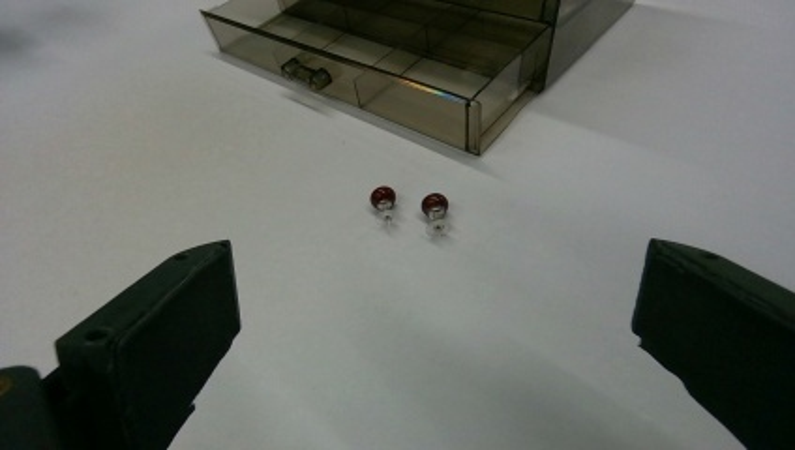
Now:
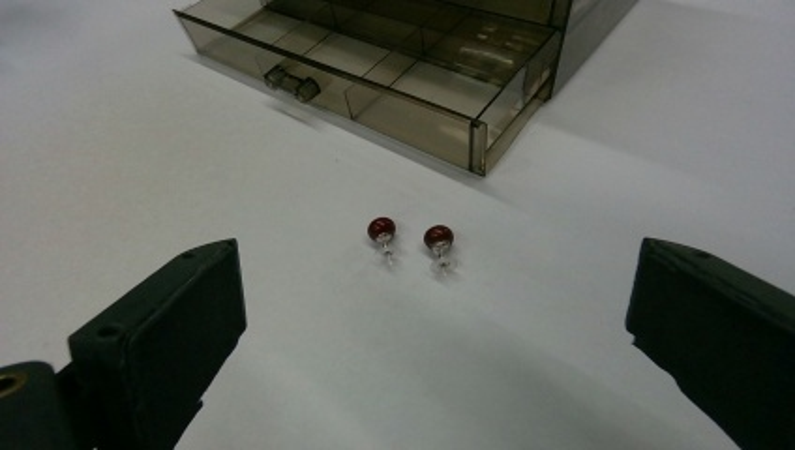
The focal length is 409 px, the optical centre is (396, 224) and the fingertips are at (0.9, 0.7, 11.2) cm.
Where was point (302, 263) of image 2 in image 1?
[309, 227]
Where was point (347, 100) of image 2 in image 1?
[356, 89]
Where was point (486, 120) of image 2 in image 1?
[481, 102]
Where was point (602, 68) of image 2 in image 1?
[594, 65]
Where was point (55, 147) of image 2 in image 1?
[85, 130]
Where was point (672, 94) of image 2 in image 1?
[660, 88]
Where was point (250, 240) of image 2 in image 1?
[261, 211]
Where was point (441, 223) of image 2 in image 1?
[438, 191]
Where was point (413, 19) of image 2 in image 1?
[419, 20]
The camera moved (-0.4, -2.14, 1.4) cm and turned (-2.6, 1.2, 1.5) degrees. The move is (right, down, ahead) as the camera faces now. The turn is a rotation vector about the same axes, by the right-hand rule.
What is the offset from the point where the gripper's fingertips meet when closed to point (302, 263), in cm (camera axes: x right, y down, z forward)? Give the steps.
Same point in image 1: (309, 227)
Lens distortion: small
Corrected for the turn = (309, 227) rotated by (2.6, -1.2, -1.5) degrees = (300, 211)
Disparity in y = 211 - 263 = -52 px
Pixels from centre = 211 - 224 = -13 px
Depth = (focal length · move down - pixels from centre · move ahead) / disparity = (409 · (-2.14) - (-13) · 1.4) / (-52) = (-875.26 - (-18.2)) / (-52) = -857.06 / (-52) = 16.5 cm
Right of the camera = (x - centre x) · depth / focal length = (302 - 396) · 16.5 / 409 = -3.8 cm
Down from the camera = (y - centre y) · depth / focal length = (263 - 224) · 16.5 / 409 = 1.6 cm
From the fingertips = (right, down, depth) - fingertips = (-3.8, 1.6, 16.5) - (0.9, 0.7, 11.2) = (-4.7, 0.9, 5.3) cm
Between the fingers? no
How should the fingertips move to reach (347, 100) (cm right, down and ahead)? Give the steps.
Same point in image 1: (356, 89)
Lens distortion: small
Corrected for the turn = (356, 89) rotated by (2.6, -1.2, -1.5) degrees = (343, 69)
Disparity in y = 69 - 100 = -31 px
Pixels from centre = 69 - 224 = -155 px
Depth = (focal length · move down - pixels from centre · move ahead) / disparity = (409 · (-2.14) - (-155) · 1.4) / (-31) = (-875.26 - (-217)) / (-31) = -658.26 / (-31) = 21.2 cm
Right of the camera = (x - centre x) · depth / focal length = (347 - 396) · 21.2 / 409 = -2.5 cm
Down from the camera = (y - centre y) · depth / focal length = (100 - 224) · 21.2 / 409 = -6.4 cm
From the fingertips = (right, down, depth) - fingertips = (-2.5, -6.4, 21.2) - (0.9, 0.7, 11.2) = (-3.4, -7.1, 10.0) cm
Between the fingers? no
